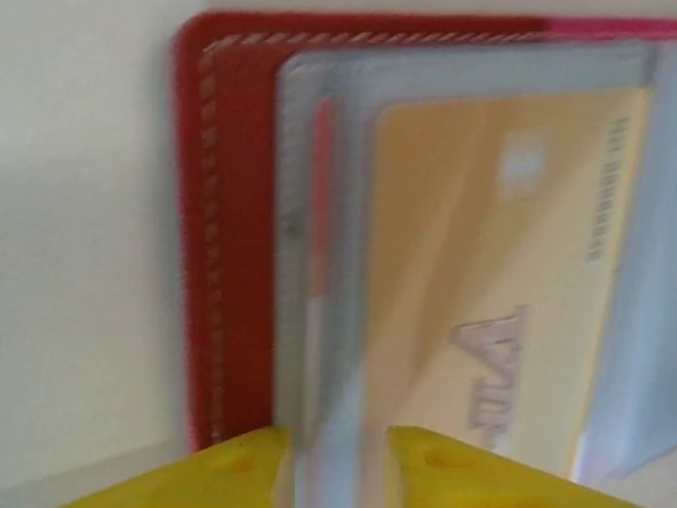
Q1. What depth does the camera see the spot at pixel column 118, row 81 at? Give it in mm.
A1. 73

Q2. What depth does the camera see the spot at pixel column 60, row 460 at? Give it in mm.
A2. 87

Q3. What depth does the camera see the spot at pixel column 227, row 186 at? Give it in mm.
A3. 78

